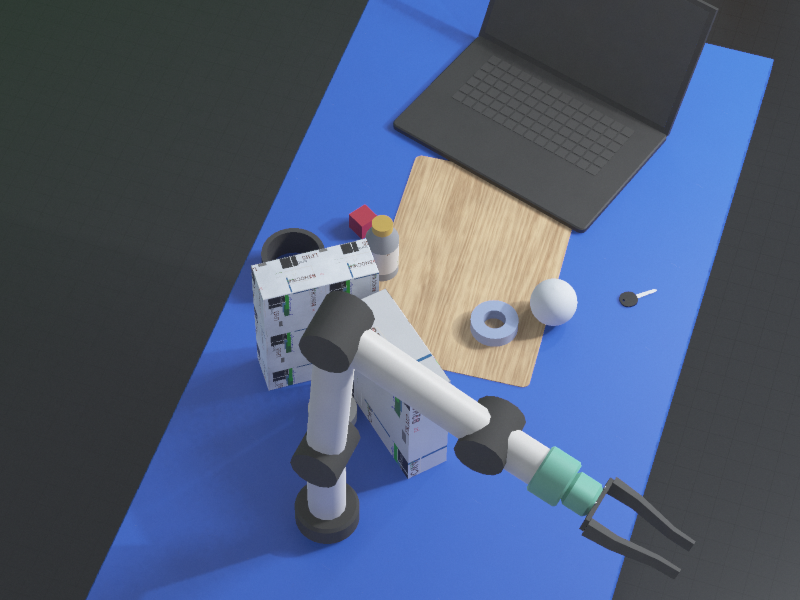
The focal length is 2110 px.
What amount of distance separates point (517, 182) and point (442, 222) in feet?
0.435

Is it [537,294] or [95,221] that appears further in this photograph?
[95,221]

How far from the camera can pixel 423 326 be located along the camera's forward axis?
299.4 cm

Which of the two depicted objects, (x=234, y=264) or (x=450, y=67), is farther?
(x=234, y=264)

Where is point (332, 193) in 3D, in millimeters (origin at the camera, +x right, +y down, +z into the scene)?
(-101, -159, 3142)

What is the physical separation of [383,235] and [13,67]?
71.26 inches

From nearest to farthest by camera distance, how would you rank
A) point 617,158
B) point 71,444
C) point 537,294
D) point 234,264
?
point 537,294
point 617,158
point 71,444
point 234,264

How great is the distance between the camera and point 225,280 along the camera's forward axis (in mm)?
4199

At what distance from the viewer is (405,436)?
109.15 inches

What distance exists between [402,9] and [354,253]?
2.297ft

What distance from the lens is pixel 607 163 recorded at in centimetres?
316.8

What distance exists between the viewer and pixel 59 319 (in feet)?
13.570

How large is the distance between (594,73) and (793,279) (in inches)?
44.85

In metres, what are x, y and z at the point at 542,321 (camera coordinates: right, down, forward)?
(0.201, 0.030, 2.971)

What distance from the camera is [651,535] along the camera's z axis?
12.659 feet

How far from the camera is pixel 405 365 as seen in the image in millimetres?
2467

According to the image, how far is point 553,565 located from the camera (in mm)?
2765

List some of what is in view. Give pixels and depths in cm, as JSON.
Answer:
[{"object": "box", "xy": [298, 300], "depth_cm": 278.1}, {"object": "key", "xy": [632, 297], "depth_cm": 302.8}]
